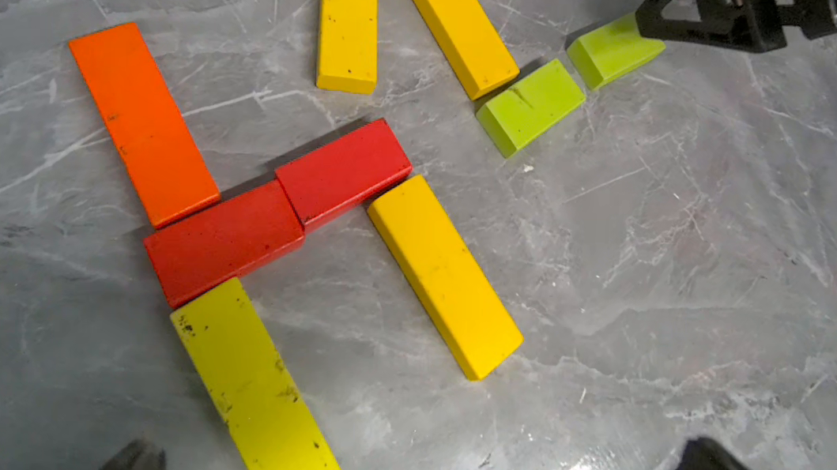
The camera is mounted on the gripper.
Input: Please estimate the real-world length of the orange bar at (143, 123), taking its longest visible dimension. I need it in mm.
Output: around 89 mm
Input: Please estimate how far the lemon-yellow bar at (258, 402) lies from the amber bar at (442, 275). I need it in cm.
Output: around 9.2 cm
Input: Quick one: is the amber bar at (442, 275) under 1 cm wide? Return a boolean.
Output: false
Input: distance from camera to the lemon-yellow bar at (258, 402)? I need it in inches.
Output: around 8.3 in
